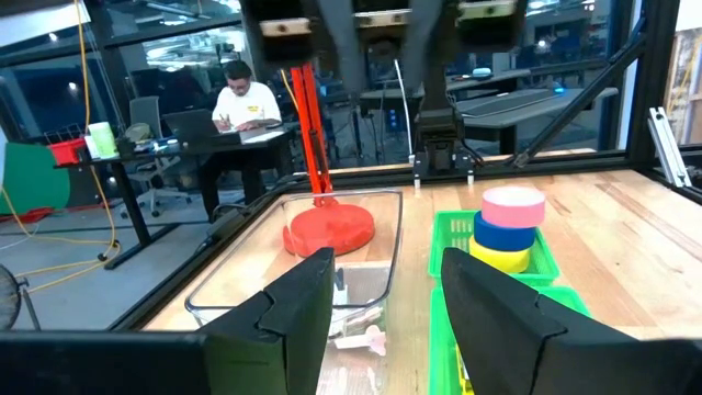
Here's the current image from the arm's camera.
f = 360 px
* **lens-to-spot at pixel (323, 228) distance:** 53.6 centimeters
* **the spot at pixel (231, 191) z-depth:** 364.2 centimeters
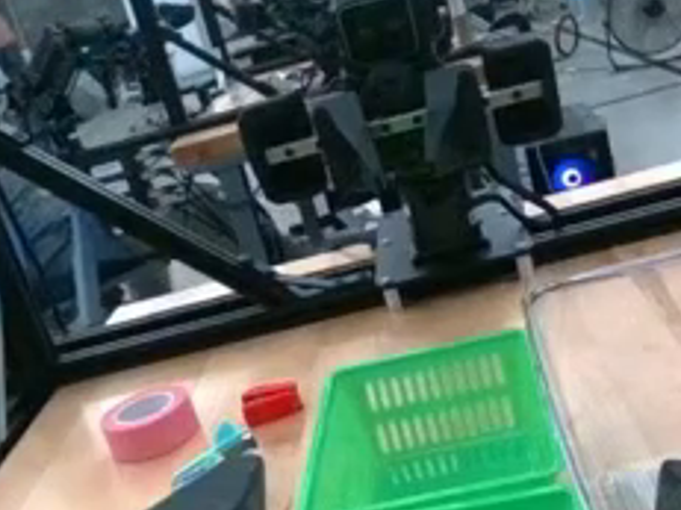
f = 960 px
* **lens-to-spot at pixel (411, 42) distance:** 58.4 centimeters
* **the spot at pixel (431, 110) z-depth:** 56.8 centimeters
